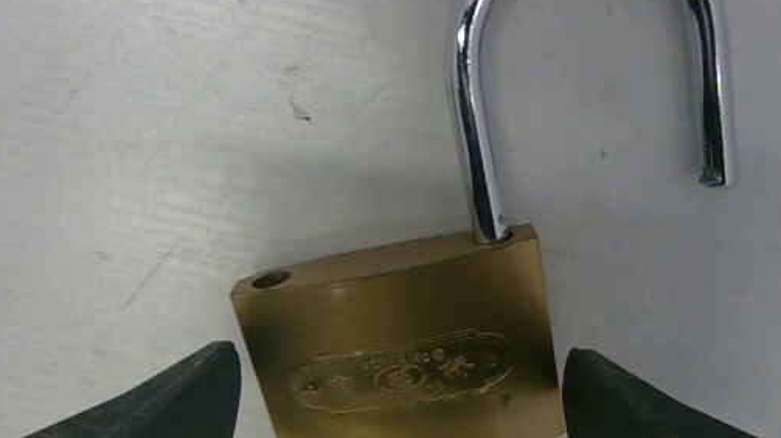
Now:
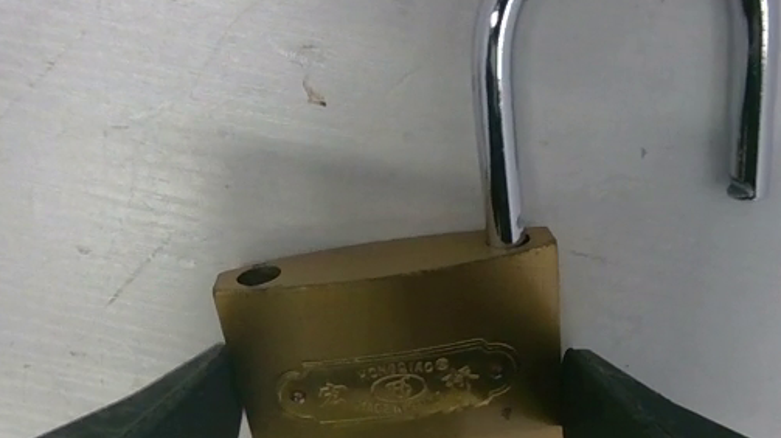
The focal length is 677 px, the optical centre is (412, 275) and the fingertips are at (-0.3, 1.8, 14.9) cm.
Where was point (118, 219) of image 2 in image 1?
[133, 228]
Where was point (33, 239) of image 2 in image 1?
[60, 247]
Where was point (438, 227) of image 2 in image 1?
[429, 230]
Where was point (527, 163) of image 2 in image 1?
[503, 167]
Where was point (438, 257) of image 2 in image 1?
[429, 254]
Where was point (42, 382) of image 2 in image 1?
[69, 379]
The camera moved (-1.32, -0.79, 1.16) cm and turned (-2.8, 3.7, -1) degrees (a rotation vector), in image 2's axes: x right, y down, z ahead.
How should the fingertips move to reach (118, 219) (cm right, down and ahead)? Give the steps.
Match in image 1: (133, 228)
Lens distortion: small
Corrected for the turn = (133, 228) rotated by (2.8, -3.7, 1) degrees = (80, 187)
Parallax in x = 80 − 118 = -38 px
Pixels from centre = 80 − 412 = -332 px
Depth = (focal length × move right − pixels from centre × move ahead) ÷ parallax = (677 × (-1.32) − (-332) × 1.16) ÷ (-38) = (-893.64 − (-385.12)) ÷ (-38) = -508.52 ÷ (-38) = 13.4 cm
Right of the camera = (x − centre x) × depth ÷ focal length = (118 − 412) × 13.4 ÷ 677 = -5.8 cm
Down from the camera = (y − centre y) × depth ÷ focal length = (219 − 275) × 13.4 ÷ 677 = -1.1 cm
Offset = (right, down, depth) − fingertips = (-5.8, -1.1, 13.4) − (-0.3, 1.8, 14.9) = (-5.5, -2.9, -1.5) cm
Between the fingers? no
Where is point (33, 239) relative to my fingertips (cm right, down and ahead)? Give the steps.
Match in image 1: (60, 247)
Lens distortion: small
Corrected for the turn = (60, 247) rotated by (2.8, -3.7, 1) degrees = (2, 205)
Parallax in y = 205 − 239 = -34 px
Pixels from centre = 205 − 275 = -70 px
Depth = (focal length × move down − pixels from centre × move ahead) ÷ parallax = (677 × (-0.79) − (-70) × 1.16) ÷ (-34) = (-534.83 − (-81.2)) ÷ (-34) = -453.63 ÷ (-34) = 13.3 cm
Right of the camera = (x − centre x) × depth ÷ focal length = (33 − 412) × 13.3 ÷ 677 = -7.4 cm
Down from the camera = (y − centre y) × depth ÷ focal length = (239 − 275) × 13.3 ÷ 677 = -0.7 cm
Offset = (right, down, depth) − fingertips = (-7.4, -0.7, 13.3) − (-0.3, 1.8, 14.9) = (-7.1, -2.5, -1.6) cm
Between the fingers? no
